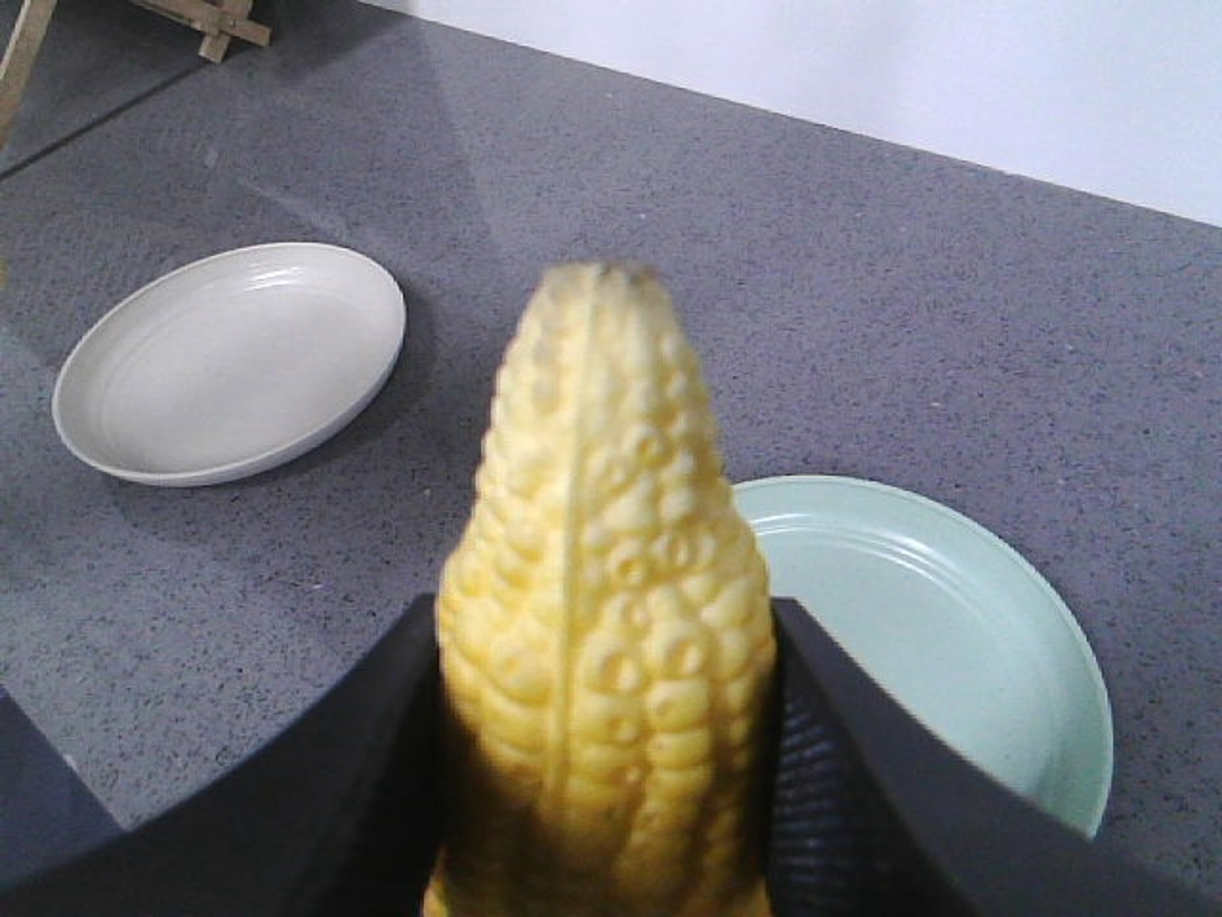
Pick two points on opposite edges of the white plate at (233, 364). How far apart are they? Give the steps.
Actual size ≈ 20.8 cm
Opposite edges: (55, 424), (403, 308)
Size in pixels = sqrt((403 - 55)^2 + (424 - 308)^2) = 367 px
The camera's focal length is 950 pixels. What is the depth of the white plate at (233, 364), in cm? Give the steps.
Depth = focal length * actual size / size in pixels = 950 * 20.8 / 367 = 53.8 cm
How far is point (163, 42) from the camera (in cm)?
106.1
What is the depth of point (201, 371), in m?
0.590
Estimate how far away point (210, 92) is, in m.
0.903
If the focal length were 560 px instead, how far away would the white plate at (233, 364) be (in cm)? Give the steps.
Depth = focal length * actual size / size in pixels = 560 * 20.8 / 367 = 31.7 cm
